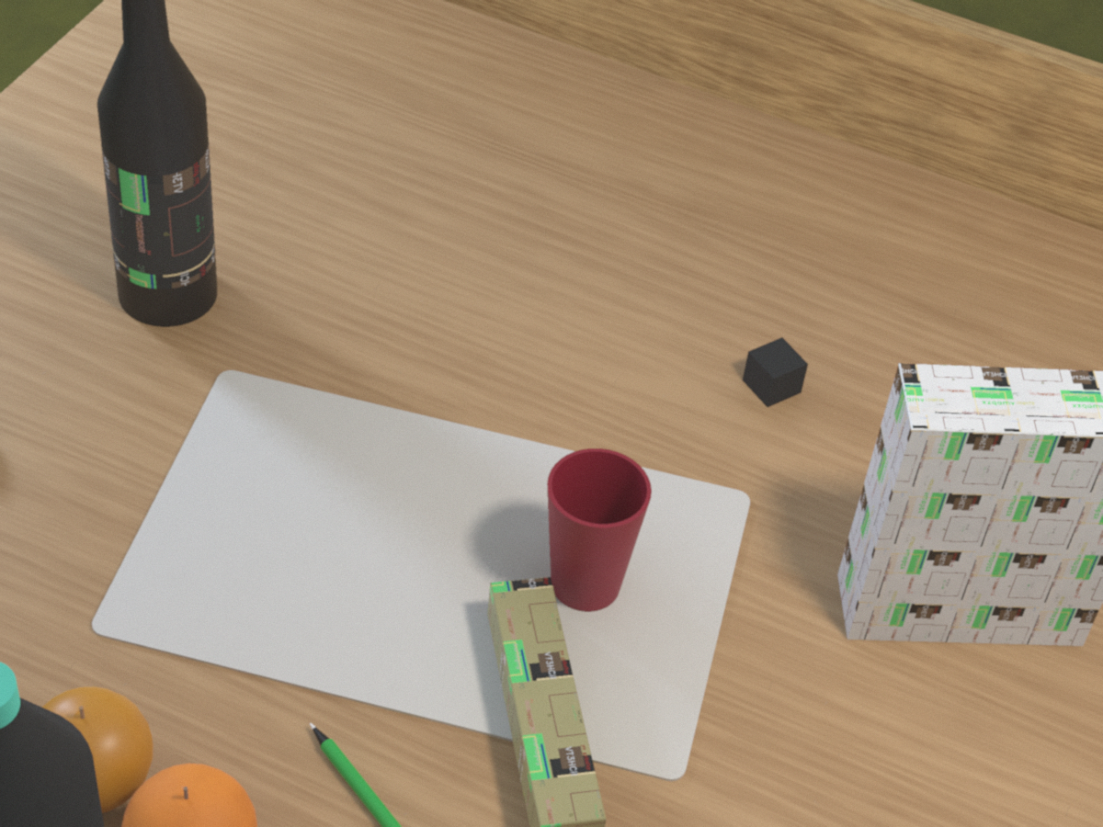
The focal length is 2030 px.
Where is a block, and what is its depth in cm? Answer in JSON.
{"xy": [775, 372], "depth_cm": 151.5}
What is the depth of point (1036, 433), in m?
1.240
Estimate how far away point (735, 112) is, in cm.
177.6
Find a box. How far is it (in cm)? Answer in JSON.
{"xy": [981, 510], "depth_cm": 129.2}
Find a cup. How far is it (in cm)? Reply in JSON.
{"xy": [590, 547], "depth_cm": 132.4}
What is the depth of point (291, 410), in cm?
149.3
